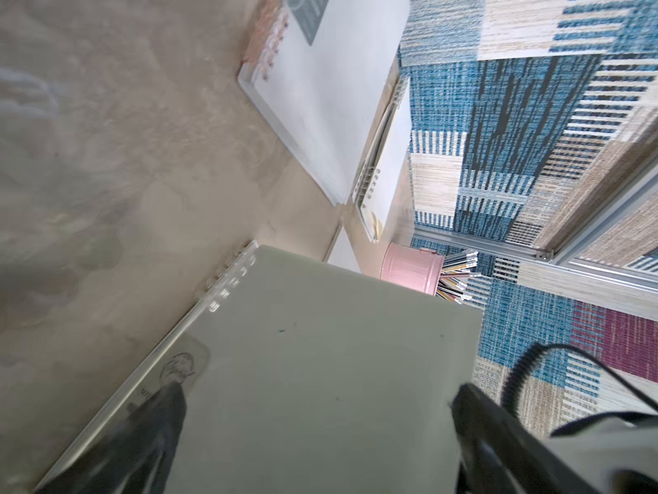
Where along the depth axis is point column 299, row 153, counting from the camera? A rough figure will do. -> Approximately 22 cm.
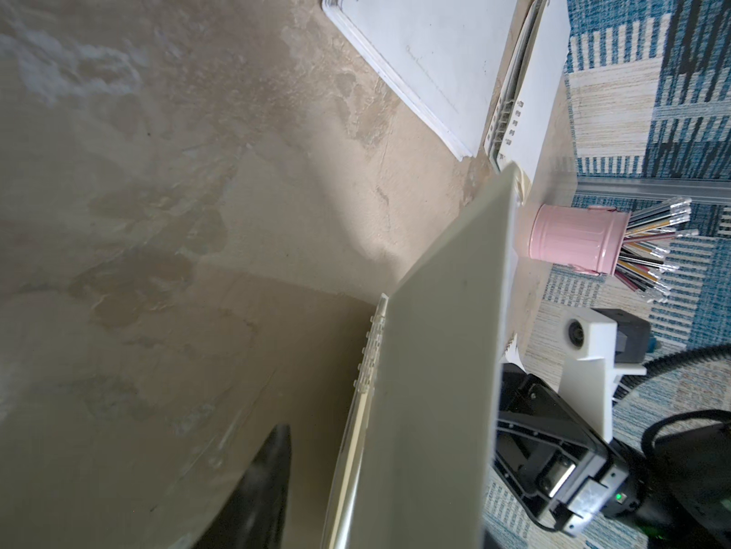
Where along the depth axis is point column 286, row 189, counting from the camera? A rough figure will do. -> Approximately 15 cm.
